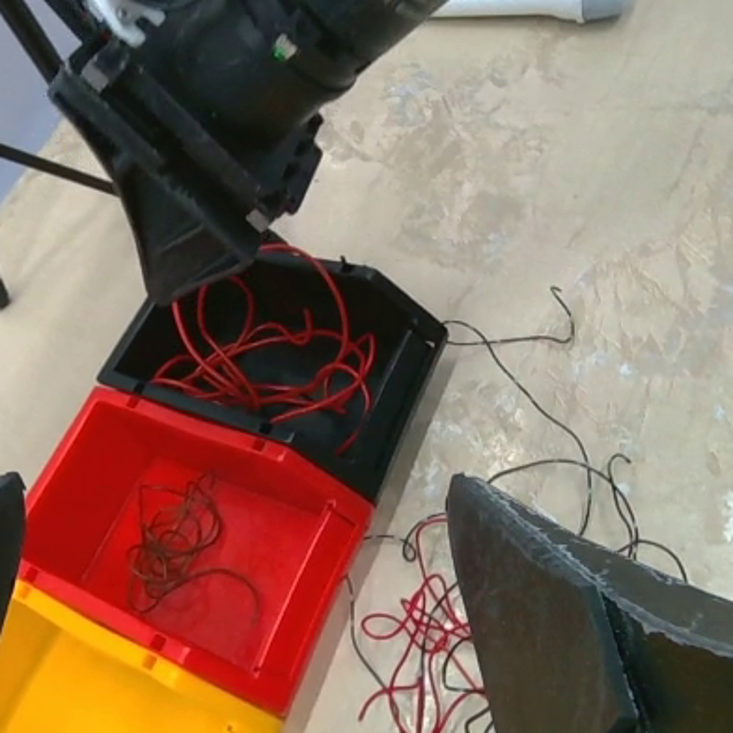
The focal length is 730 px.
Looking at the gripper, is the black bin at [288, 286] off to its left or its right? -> right
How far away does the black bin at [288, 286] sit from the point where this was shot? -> 18.6 inches
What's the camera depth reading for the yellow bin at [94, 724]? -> 16.5 inches
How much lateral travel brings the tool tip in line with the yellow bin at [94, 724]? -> left: 3.8 inches
